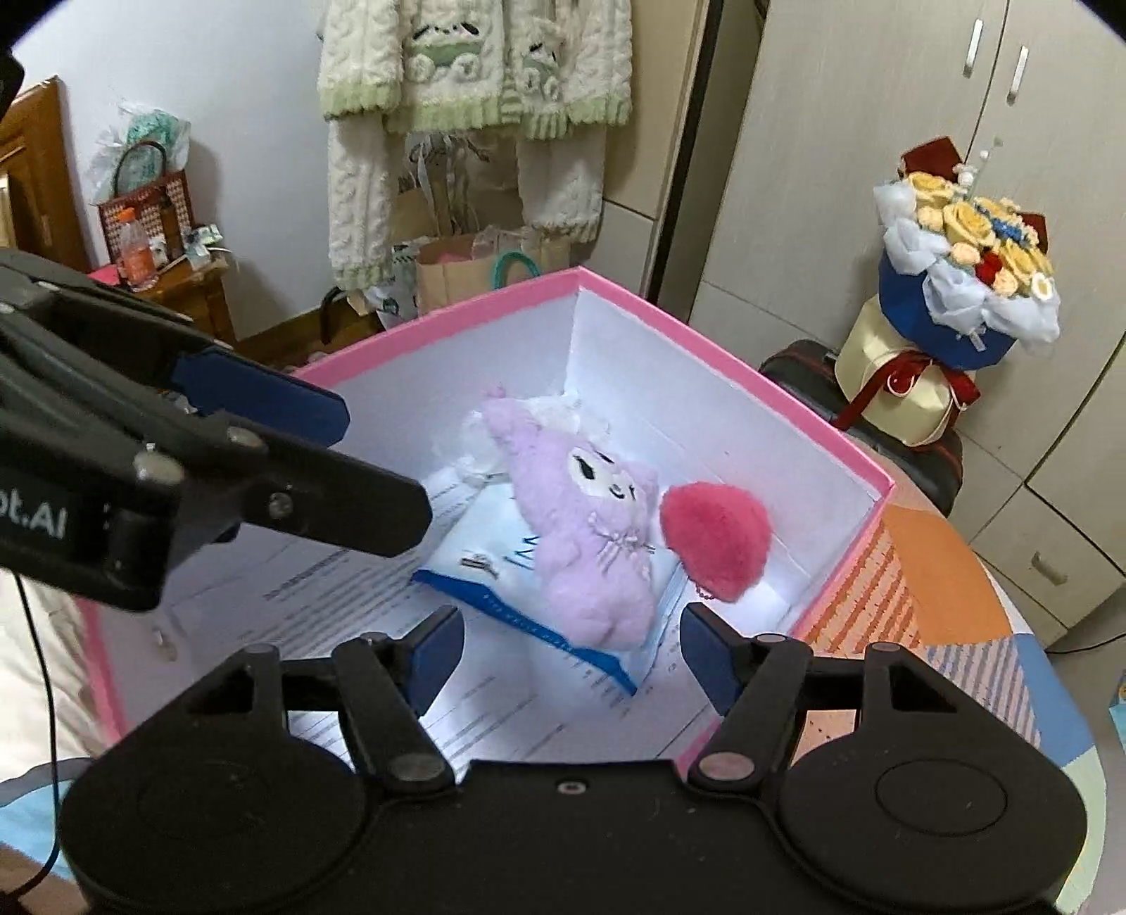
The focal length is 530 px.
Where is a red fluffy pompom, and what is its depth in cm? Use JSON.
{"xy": [715, 539], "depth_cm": 25.1}
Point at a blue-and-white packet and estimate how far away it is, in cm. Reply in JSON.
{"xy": [493, 557], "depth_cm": 24.9}
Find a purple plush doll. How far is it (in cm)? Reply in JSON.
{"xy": [588, 528], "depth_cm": 21.4}
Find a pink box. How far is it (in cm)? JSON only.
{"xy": [739, 367], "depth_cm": 23.3}
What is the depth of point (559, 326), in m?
0.30
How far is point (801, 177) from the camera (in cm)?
65.1
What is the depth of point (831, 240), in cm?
68.6
